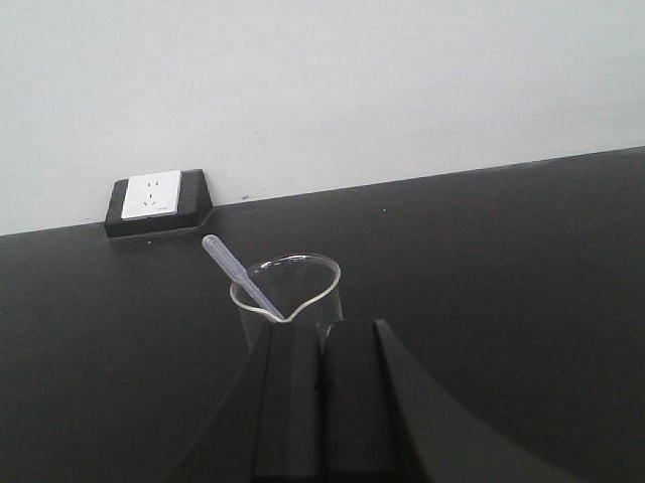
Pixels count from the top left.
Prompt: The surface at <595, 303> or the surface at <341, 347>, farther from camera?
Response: The surface at <595, 303> is farther.

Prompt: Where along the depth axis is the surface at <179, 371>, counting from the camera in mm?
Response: About 422 mm.

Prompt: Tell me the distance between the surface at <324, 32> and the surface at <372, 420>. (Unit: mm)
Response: My estimate is 732 mm.

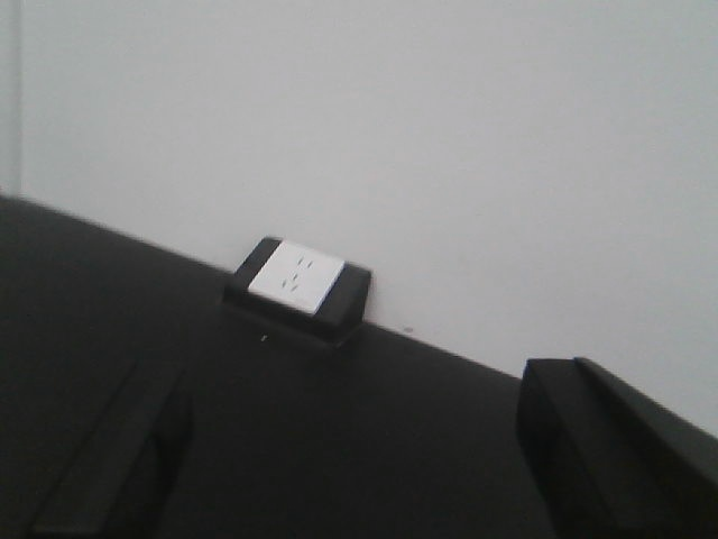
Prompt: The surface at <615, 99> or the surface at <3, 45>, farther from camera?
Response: The surface at <3, 45> is farther.

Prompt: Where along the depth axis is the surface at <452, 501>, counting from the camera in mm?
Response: About 418 mm.

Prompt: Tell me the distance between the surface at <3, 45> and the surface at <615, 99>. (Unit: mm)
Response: My estimate is 801 mm.

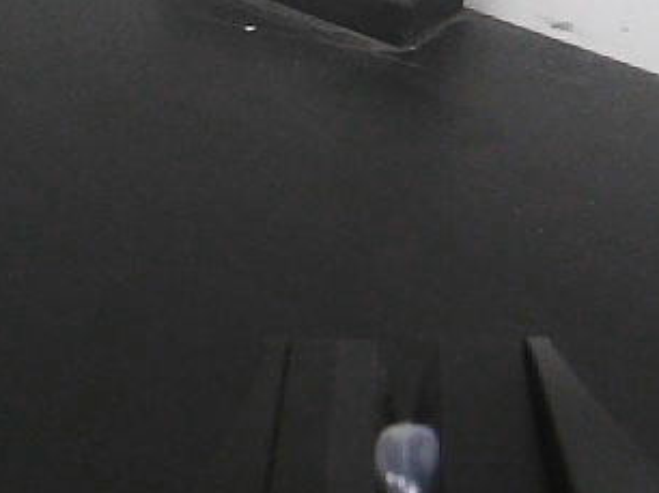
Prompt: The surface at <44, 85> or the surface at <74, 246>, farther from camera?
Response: The surface at <44, 85> is farther.

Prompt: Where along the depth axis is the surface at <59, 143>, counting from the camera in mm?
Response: About 404 mm.

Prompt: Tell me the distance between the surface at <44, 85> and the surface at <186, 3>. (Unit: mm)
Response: My estimate is 117 mm.

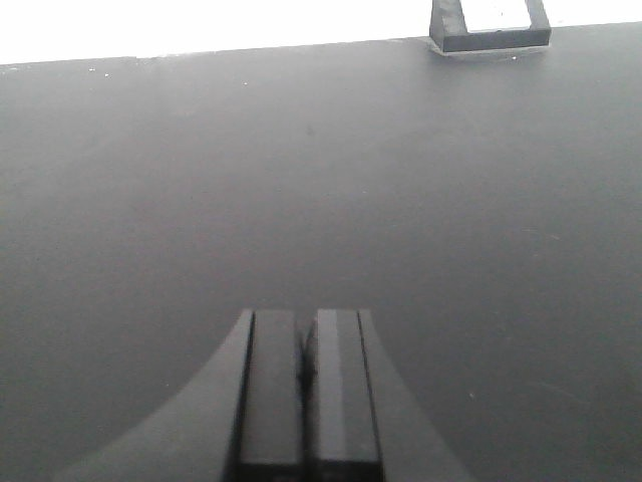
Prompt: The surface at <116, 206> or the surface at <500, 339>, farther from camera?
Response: The surface at <116, 206> is farther.

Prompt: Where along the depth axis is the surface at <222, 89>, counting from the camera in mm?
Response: About 666 mm.

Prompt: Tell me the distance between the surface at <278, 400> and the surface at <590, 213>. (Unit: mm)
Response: My estimate is 362 mm.

